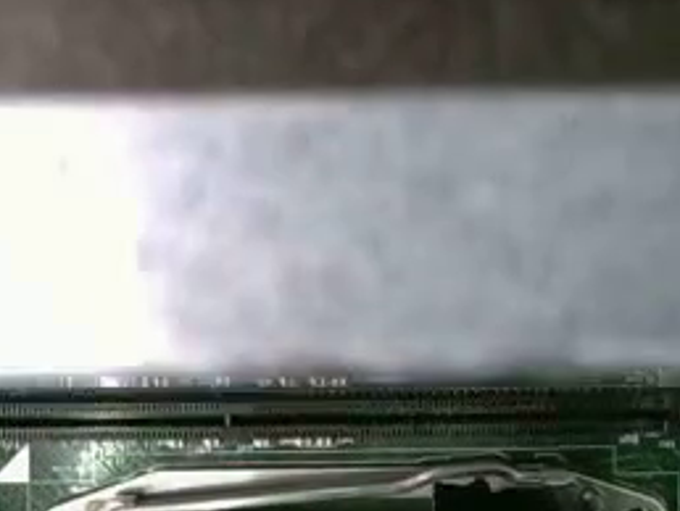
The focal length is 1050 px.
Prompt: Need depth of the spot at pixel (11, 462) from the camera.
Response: 18.1 cm

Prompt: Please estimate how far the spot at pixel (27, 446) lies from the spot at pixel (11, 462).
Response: 0.4 cm

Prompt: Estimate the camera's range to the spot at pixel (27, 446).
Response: 18.0 cm

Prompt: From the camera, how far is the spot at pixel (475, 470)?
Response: 17.2 cm

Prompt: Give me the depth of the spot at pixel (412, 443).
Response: 17.5 cm

